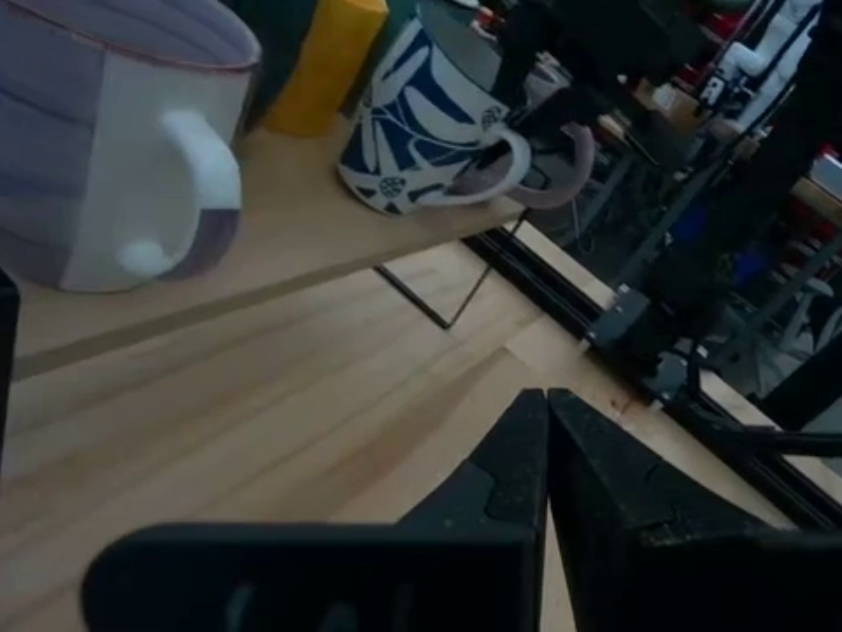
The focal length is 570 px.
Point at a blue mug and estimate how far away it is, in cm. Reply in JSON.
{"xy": [430, 116], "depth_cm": 33.2}
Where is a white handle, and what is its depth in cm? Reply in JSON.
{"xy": [520, 146], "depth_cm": 36.1}
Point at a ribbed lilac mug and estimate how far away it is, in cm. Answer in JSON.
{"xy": [95, 86], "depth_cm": 15.4}
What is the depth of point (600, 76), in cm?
32.0
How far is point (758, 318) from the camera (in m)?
2.823
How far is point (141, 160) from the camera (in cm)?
17.2
